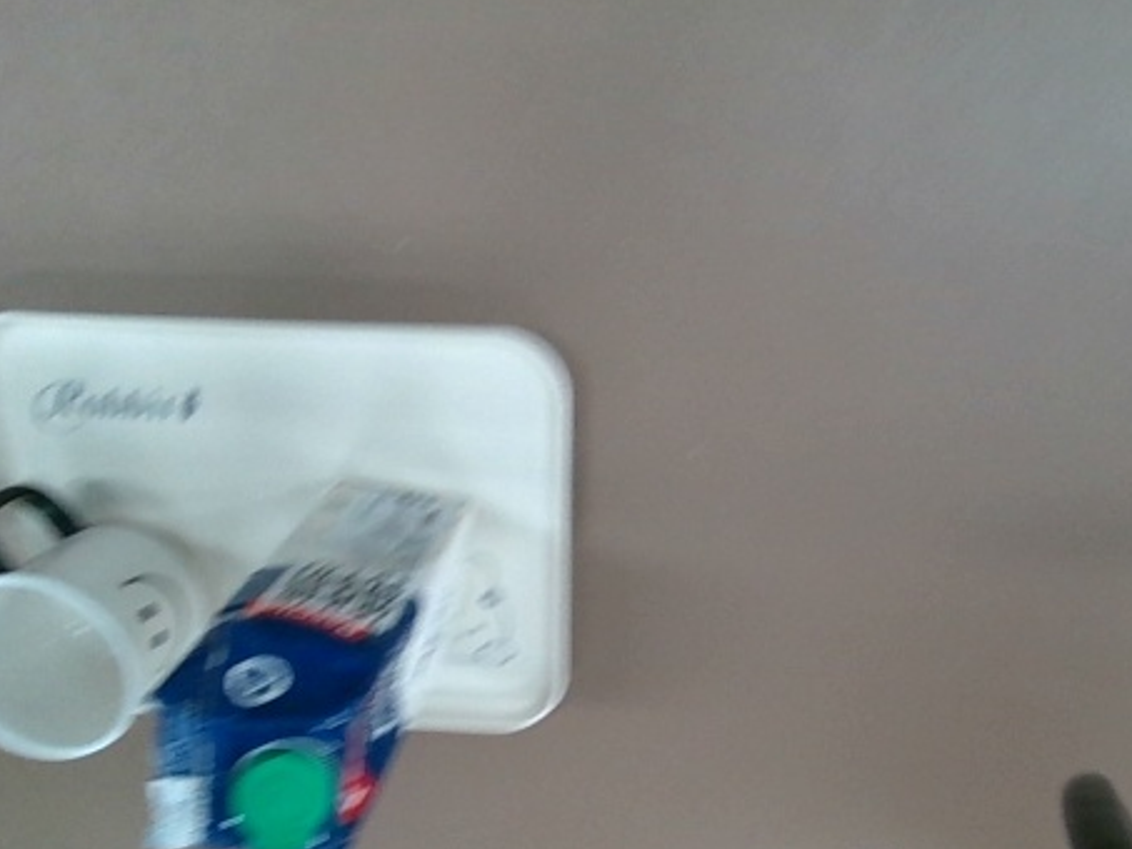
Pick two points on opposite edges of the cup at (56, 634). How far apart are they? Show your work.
True size ≈ 11.7 cm
Edge pixels: (9, 751), (101, 524)
Apparent size = sqrt((101 - 9)^2 + (751 - 524)^2) = 245 px
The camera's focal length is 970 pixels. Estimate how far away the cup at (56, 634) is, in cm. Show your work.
Distance = focal length * true size / apparent size = 970 * 11.7 / 245 = 46.3 cm
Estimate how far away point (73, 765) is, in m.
0.574
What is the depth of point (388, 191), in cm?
45.5
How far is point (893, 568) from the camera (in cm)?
50.8
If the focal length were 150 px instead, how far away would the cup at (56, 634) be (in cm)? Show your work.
Distance = focal length * true size / apparent size = 150 * 11.7 / 245 = 7.2 cm
